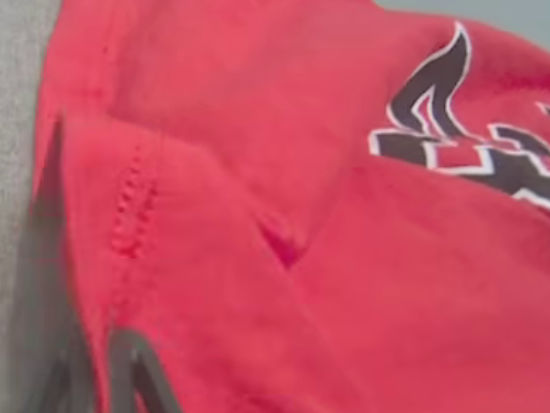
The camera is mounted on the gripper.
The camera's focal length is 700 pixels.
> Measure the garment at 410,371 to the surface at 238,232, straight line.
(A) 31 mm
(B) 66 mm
B
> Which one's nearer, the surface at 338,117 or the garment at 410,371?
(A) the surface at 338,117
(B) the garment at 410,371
B
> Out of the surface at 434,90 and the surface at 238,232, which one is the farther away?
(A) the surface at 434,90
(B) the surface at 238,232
A
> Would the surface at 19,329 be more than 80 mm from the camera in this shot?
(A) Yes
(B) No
A
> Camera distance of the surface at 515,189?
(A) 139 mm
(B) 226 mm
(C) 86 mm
B
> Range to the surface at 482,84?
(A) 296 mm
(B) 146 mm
A
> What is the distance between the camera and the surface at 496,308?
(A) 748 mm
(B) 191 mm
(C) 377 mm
B
